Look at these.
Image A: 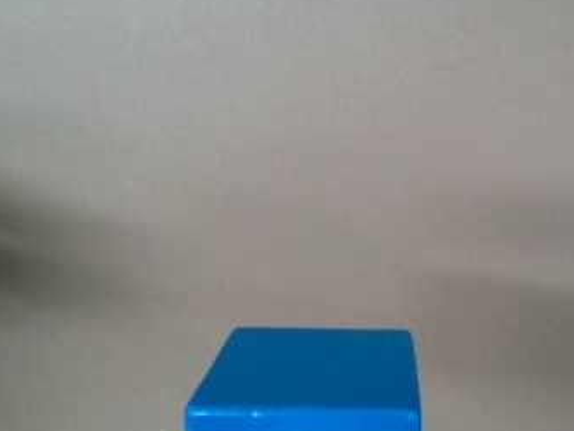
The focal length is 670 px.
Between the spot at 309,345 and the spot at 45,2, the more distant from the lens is the spot at 45,2.
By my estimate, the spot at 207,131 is 42.6 centimetres from the camera.
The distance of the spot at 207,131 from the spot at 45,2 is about 12.7 centimetres.
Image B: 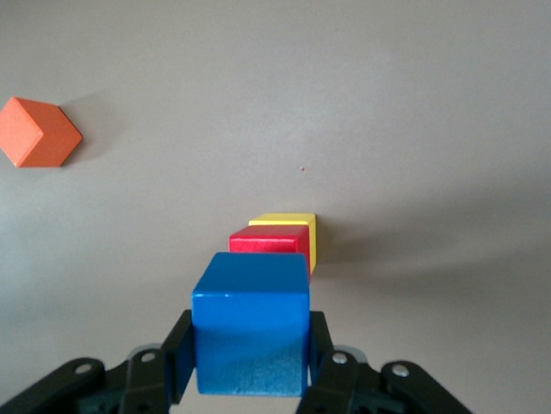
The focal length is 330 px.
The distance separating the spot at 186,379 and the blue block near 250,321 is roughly 3.6 centimetres.
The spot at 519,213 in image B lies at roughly 27.0 centimetres from the camera.
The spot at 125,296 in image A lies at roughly 46.4 centimetres from the camera.
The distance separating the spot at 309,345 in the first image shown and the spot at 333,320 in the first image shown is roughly 27.5 centimetres.
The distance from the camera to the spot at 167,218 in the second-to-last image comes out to 44.4 centimetres.
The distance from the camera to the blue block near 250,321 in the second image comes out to 13.3 centimetres.
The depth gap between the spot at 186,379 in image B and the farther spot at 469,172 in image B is 14.1 centimetres.
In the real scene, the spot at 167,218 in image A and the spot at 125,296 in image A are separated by 6.5 centimetres, point to point.
